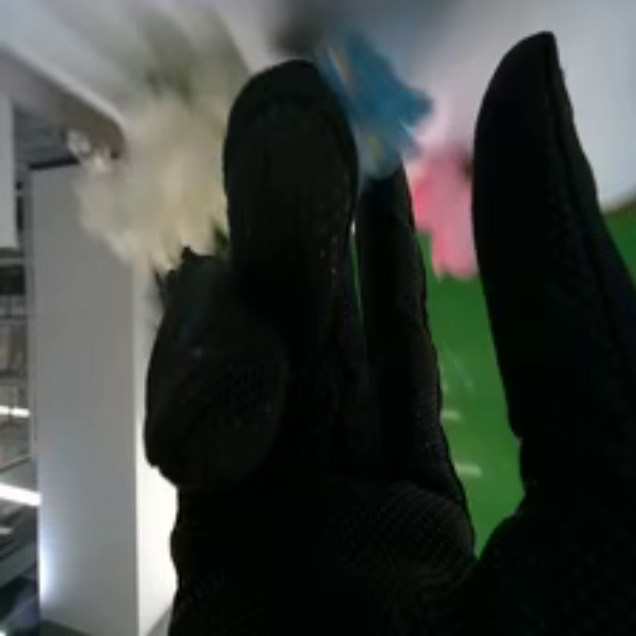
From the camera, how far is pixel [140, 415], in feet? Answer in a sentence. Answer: The range from the camera to pixel [140, 415] is 8.4 ft.
